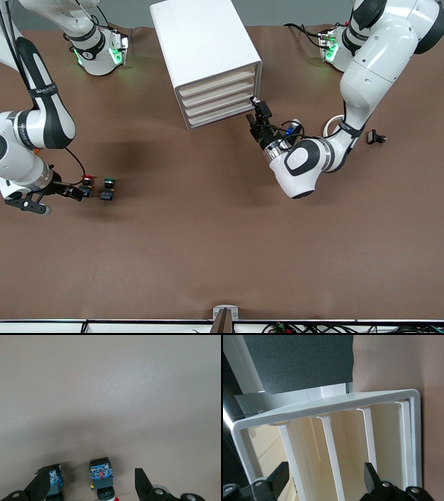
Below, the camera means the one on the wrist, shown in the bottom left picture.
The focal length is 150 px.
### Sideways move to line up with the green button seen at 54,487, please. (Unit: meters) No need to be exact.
left 0.06

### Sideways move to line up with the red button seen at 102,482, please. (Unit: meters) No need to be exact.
right 0.01

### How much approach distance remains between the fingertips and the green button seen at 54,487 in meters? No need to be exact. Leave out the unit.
0.06

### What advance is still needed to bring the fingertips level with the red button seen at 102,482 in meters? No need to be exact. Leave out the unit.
0.06

